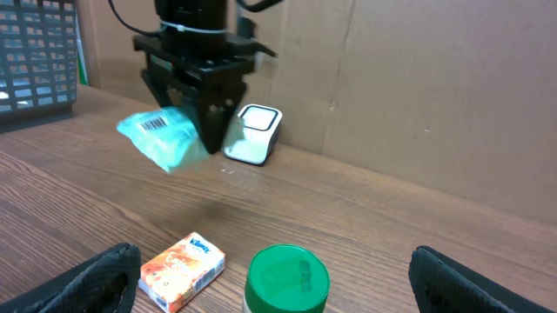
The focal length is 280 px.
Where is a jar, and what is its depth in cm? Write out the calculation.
Position in the image: (287, 283)
Endpoints: (247, 278), (328, 278)
Size in pixels = 328 − 247 = 81 px
Actual size ≈ 6.3 cm
Depth = focal length × actual size / size in pixels = 280 × 6.3 / 81 = 21.8 cm
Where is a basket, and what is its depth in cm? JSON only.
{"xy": [37, 21], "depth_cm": 52.7}
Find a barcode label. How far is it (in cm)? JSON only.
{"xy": [153, 124], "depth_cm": 23.7}
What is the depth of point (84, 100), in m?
0.788
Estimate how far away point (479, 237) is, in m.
0.439
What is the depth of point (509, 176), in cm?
51.2
